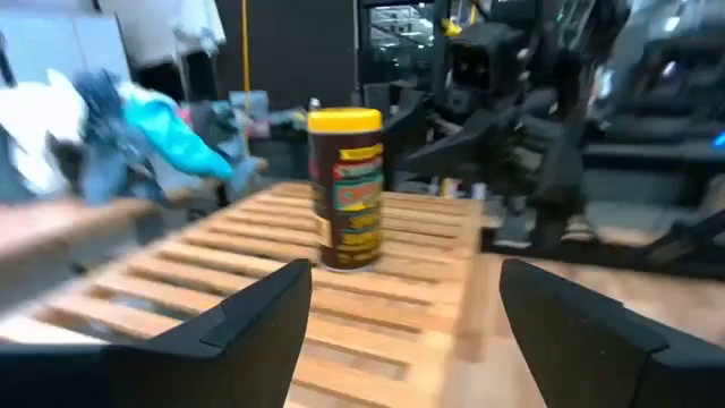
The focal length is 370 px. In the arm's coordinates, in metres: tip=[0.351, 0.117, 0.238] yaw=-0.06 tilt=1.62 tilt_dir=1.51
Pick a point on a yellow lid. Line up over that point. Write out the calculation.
Yellow lid: at (343, 119)
Going straight down, the gripper lands: below the picture
Gap right in the picture ≈ -0.025 m
Gap up in the picture ≈ 0.126 m
Picture right, in the arm's axes = (cos(yaw), sin(yaw)) = (cos(-0.06), sin(-0.06)) = (0.998, -0.060)
Picture up, in the arm's axes = (-sin(yaw), cos(yaw)) = (0.060, 0.998)
Move = gap right × picture right + gap up × picture up = -0.025 × (0.998, -0.060) + 0.126 × (0.060, 0.998) = (-0.017, 0.127) m
Target = tip + move = (0.351, 0.117) + (-0.017, 0.127) = (0.334, 0.244) m
Length of the move = √((-0.017)² + 0.127²) = 0.128 m
Lined up to begin with (within 0.02 m)? 0.128 ≥ 0.02, so no
